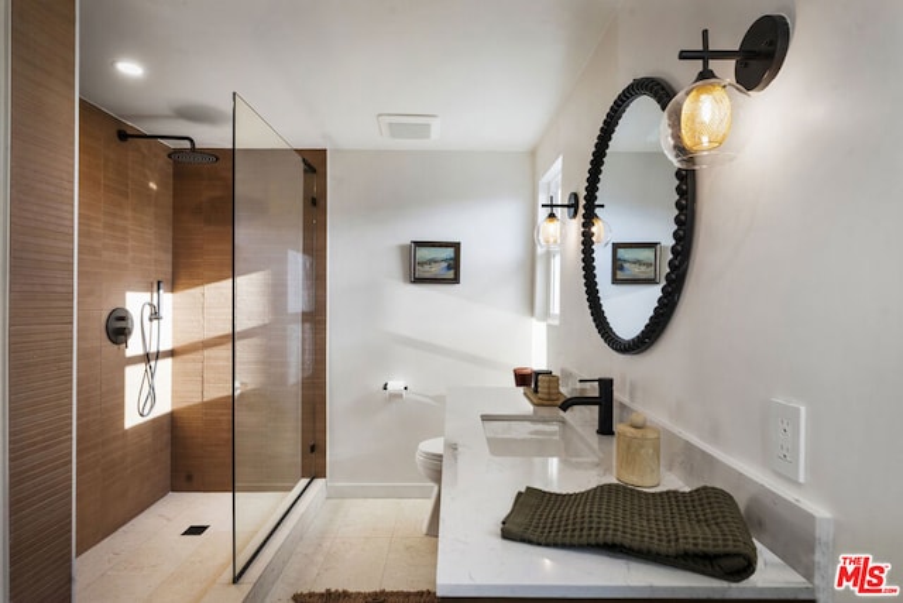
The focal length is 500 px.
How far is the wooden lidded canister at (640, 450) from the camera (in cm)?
118.6
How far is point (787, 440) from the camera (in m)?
0.90
